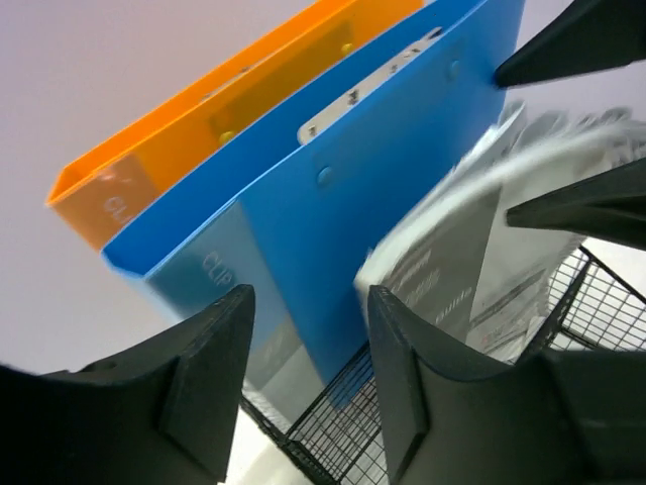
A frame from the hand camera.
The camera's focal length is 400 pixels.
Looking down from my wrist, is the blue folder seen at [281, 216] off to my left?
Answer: Yes.
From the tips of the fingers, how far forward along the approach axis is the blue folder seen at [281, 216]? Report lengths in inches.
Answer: 0.6 inches.
